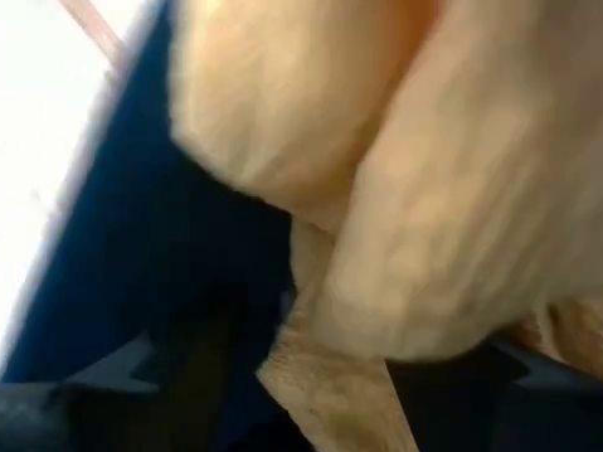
is the spot at column 495, row 367 closer than 4 cm to the camera
A. Yes B. No
=> B.
How far from the camera would you say the spot at column 184, row 327 is?
A. 11.0 cm B. 7.0 cm C. 27.2 cm D. 17.3 cm
=> B.
Checking: how far is the spot at column 67, row 127 from the spot at column 27, row 154?
A. 2.4 cm B. 4.0 cm
=> B.
is the spot at column 10, row 127 nearer to camera compared to the spot at column 195, row 398
A. No B. Yes
=> A.
What is the distance between the camera and the spot at column 20, row 79?
A. 12.8 cm B. 53.8 cm C. 26.3 cm
=> C.
